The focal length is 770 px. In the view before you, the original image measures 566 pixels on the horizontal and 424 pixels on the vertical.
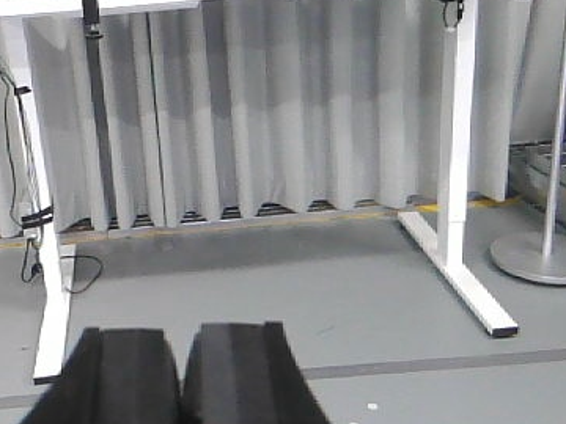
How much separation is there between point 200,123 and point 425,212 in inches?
30.25

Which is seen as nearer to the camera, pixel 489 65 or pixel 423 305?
pixel 423 305

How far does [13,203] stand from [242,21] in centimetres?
88.9

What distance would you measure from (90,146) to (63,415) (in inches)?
87.46

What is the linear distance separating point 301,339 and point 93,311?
0.545 metres

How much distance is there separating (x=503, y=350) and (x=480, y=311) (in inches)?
5.50

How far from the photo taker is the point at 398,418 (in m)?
1.587

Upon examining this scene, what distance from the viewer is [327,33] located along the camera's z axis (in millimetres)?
2258

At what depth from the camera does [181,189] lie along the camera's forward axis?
2.363 meters

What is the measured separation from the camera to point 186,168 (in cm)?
234.3

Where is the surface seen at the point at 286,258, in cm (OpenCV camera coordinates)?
(1.1, 13.1, 222.2)

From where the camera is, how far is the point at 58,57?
84.93 inches

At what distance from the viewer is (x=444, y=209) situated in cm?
207.0

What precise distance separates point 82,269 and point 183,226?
361 millimetres

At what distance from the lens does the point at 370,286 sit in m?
2.075

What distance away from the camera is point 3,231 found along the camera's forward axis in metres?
2.309

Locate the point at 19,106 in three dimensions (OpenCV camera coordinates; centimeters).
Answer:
(-60.0, -24.3, 170.8)

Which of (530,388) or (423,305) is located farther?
(423,305)

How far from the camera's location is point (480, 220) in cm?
244.0

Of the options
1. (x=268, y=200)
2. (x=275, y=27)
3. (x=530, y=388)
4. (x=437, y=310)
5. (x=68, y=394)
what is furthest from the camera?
(x=268, y=200)

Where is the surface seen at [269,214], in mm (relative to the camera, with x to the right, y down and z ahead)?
(-42, 7, 2452)

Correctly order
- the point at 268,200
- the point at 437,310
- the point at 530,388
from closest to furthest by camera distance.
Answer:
the point at 530,388 → the point at 437,310 → the point at 268,200
